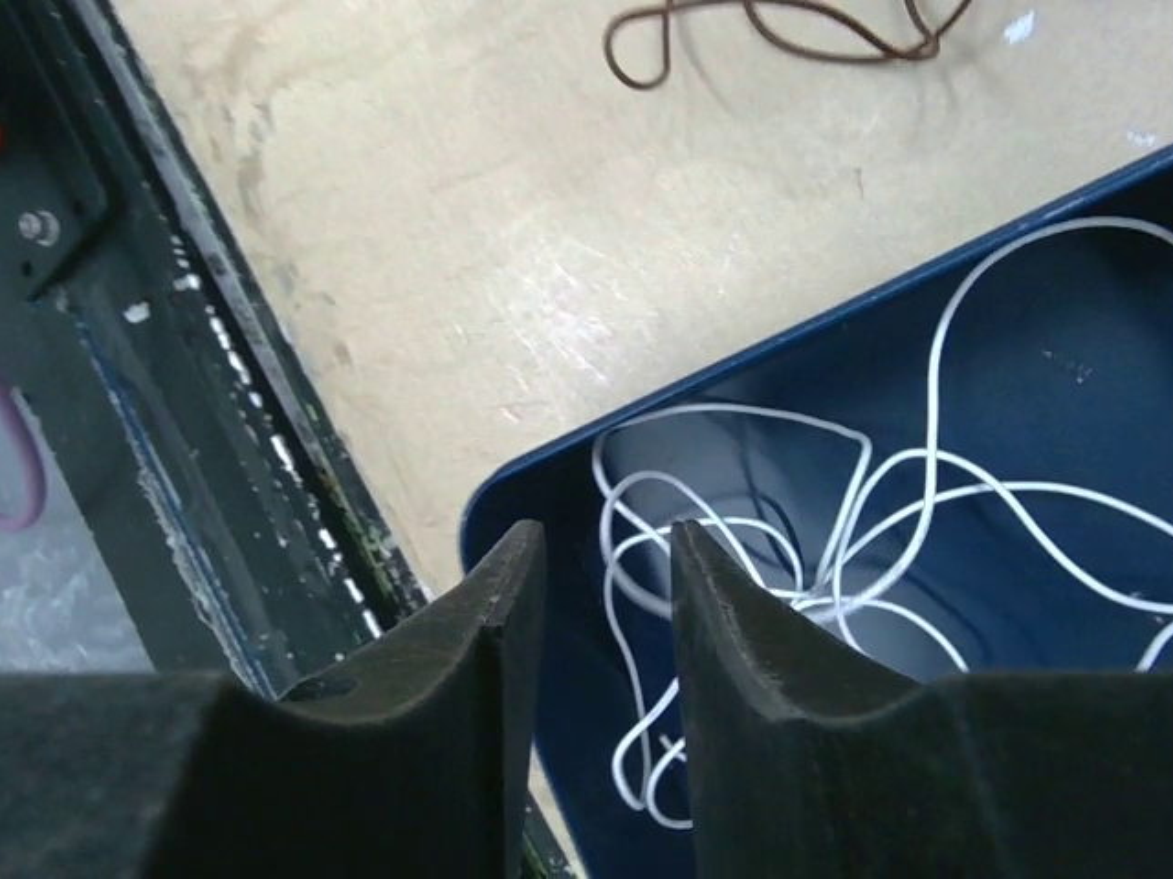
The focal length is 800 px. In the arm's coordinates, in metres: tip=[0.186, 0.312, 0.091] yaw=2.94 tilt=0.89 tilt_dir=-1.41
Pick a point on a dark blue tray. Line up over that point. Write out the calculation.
Dark blue tray: at (1115, 398)
Where the gripper would land: (719, 485)
Offset right in the image ≈ 0.094 m
Offset up in the image ≈ 0.025 m
Image right, in the arm's axes = (cos(yaw), sin(yaw)) = (cos(2.94), sin(2.94)) = (-0.980, 0.200)
Image up, in the arm's axes = (-sin(yaw), cos(yaw)) = (-0.200, -0.980)
Move = offset right × image right + offset up × image up = 0.094 × (-0.980, 0.200) + 0.025 × (-0.200, -0.980) = (-0.097, -0.006) m
Target = tip + move = (0.186, 0.312) + (-0.097, -0.006) = (0.089, 0.306) m
Length of the move = √((-0.097)² + (-0.006)²) = 0.097 m
Lined up before the move (within 0.02 m)? 0.097 ≥ 0.02, so no
